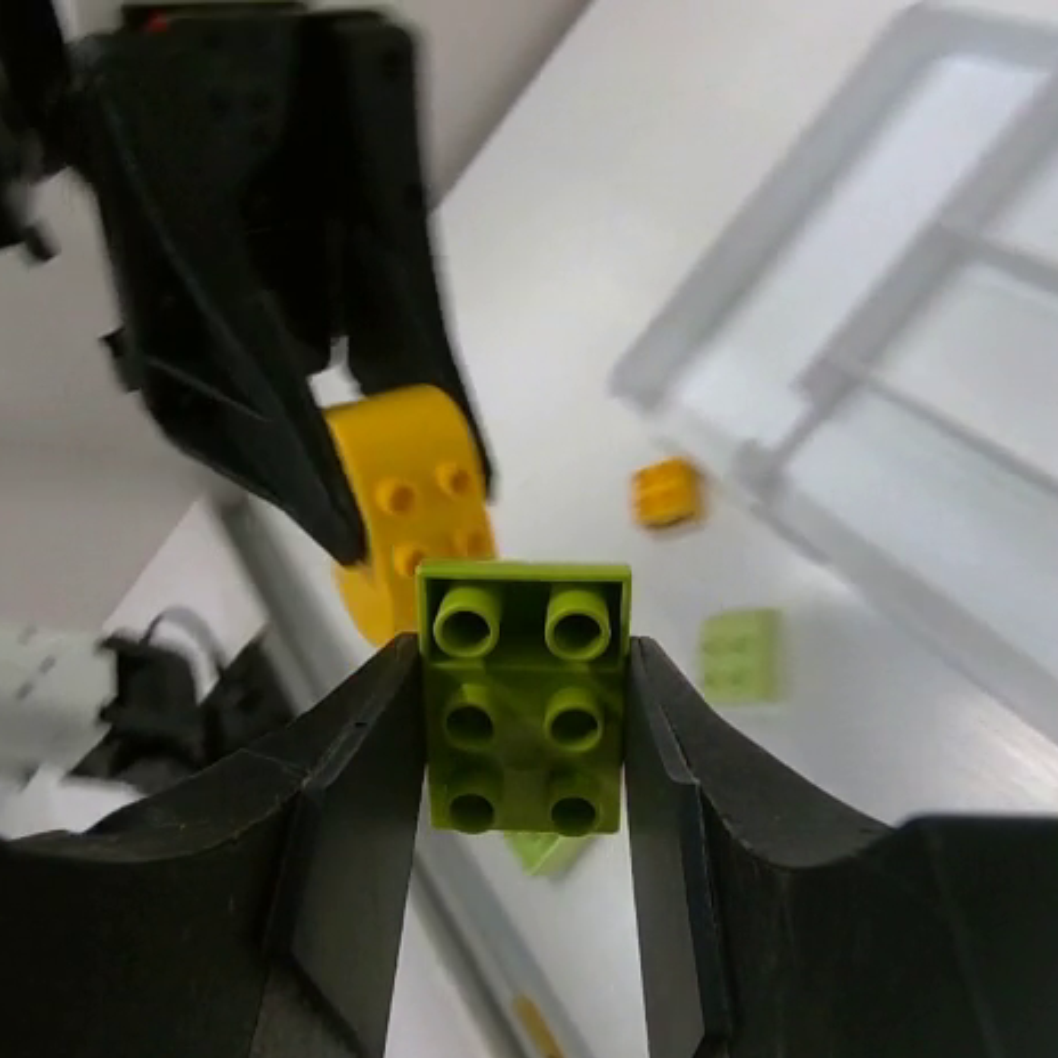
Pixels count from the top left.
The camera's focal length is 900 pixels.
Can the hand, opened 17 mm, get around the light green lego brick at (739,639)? No
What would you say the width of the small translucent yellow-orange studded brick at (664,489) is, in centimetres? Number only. 3.8
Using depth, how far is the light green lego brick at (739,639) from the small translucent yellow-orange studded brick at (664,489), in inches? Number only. 3.9
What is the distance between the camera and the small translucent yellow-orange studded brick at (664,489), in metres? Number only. 0.486
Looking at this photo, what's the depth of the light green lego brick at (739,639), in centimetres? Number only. 42.7
